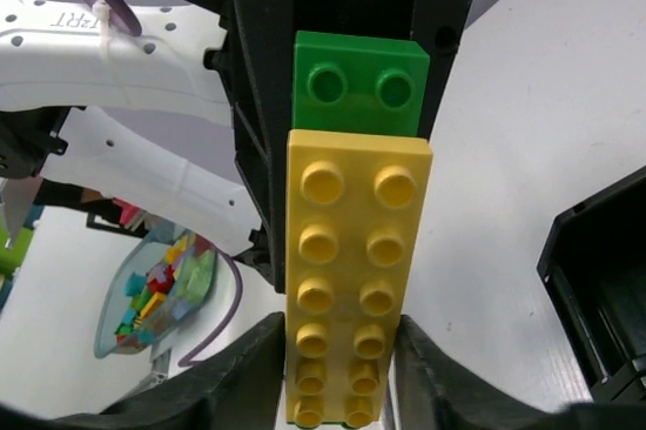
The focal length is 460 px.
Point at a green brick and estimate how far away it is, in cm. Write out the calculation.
Pixel: (361, 85)
Edges: (294, 79), (425, 89)
Apparent span = √((425 − 294)² + (89 − 79)²) = 131 px
Real span ≈ 3.1 cm
Depth = focal length × real span / apparent span = 460 × 3.1 / 131 = 10.9 cm
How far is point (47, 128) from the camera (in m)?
0.37
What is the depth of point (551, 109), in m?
0.46
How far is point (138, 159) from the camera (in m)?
0.42
